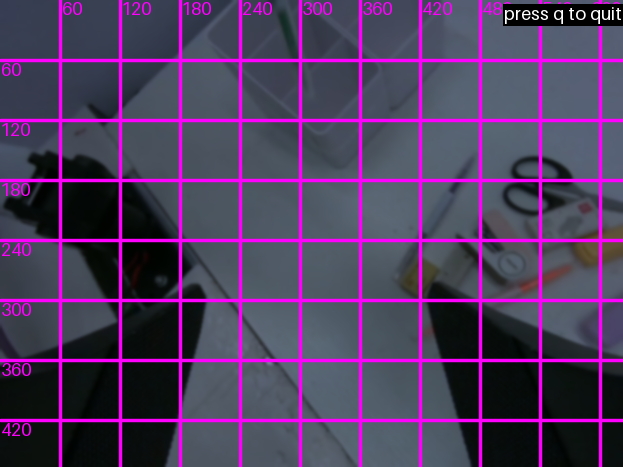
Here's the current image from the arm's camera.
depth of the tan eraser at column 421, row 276 Roughly 348 mm.
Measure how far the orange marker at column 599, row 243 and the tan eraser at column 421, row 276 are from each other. 144 mm
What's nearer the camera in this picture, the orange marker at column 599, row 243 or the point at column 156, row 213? The orange marker at column 599, row 243 is closer.
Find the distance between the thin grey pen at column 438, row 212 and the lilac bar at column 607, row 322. Best guess: 160 mm.
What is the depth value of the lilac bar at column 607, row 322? Around 286 mm.
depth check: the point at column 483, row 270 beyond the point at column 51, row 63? no
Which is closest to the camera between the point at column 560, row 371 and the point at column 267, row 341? The closer one is the point at column 560, row 371.
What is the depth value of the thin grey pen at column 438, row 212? Roughly 369 mm from the viewpoint.
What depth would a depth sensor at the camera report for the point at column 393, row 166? Roughly 410 mm from the viewpoint.
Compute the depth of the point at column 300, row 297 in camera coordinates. The point at column 300, row 297 sits about 392 mm away.
